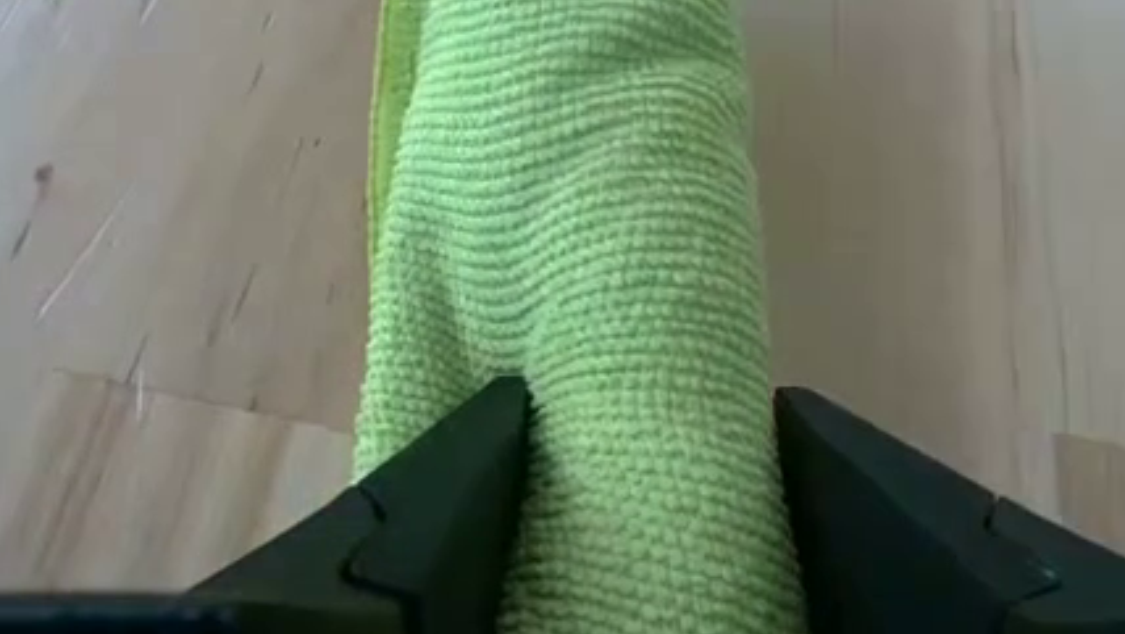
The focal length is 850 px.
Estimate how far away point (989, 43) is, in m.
0.17
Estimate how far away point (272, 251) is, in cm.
14.3
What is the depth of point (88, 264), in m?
0.14
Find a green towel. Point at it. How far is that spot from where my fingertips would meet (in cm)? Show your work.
Where the fingertips would meet: at (664, 431), depth ≈ 11.0 cm
Green towel: at (563, 243), depth ≈ 10.5 cm
Ahead = object depth - fingertip depth = 10.5 - 11.0 = -0.5 cm
Right of the fingertips ≈ -1.3 cm
Down from the fingertips ≈ -2.4 cm
Total distance = √(ahead² + right² + down²) = √((-0.5)² + (-1.3)² + (-2.4)²) = 2.8 cm
